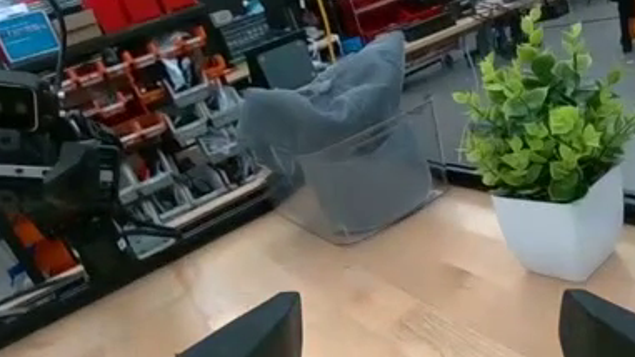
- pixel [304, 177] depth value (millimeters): 564
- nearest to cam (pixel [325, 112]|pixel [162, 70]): pixel [325, 112]
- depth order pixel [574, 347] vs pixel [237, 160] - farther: pixel [237, 160]
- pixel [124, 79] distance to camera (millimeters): 2253
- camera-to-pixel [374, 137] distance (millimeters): 543
